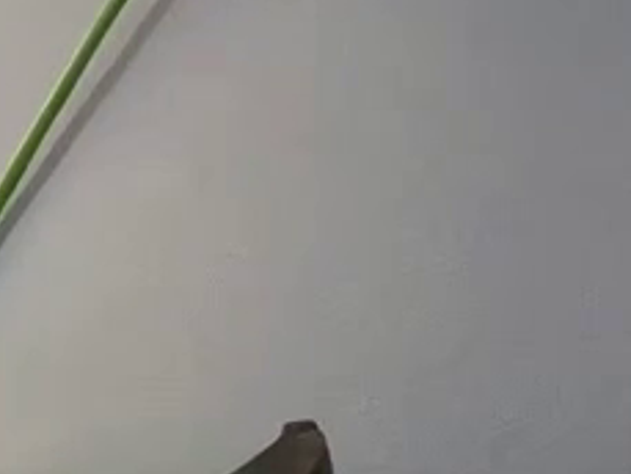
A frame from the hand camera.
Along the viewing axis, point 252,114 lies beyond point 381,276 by 0.04 m.
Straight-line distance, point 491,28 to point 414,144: 0.03 m.
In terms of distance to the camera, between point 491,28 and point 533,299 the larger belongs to point 491,28.
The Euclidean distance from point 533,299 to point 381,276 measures 0.03 m.
